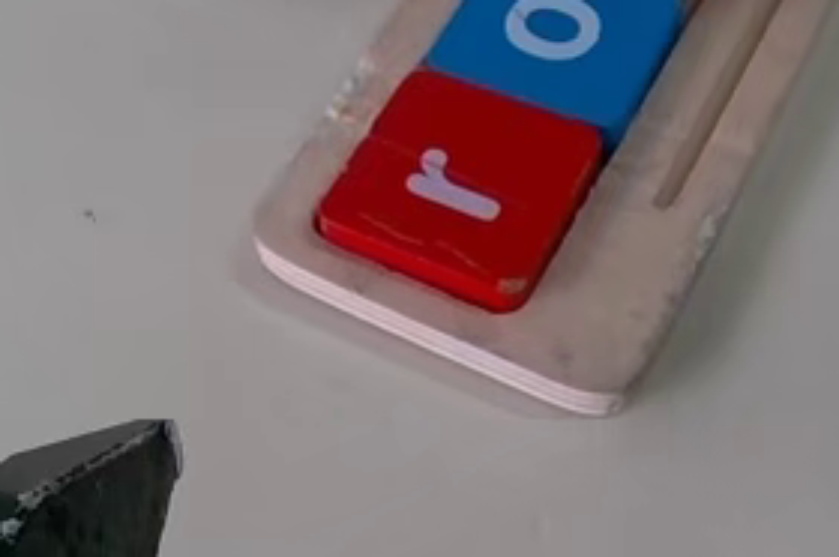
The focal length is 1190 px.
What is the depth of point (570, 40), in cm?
18.0
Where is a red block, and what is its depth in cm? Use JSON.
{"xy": [459, 193], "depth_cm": 16.8}
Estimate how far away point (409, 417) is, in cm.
16.5
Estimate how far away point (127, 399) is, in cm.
16.4
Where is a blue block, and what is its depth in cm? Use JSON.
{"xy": [567, 34], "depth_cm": 18.1}
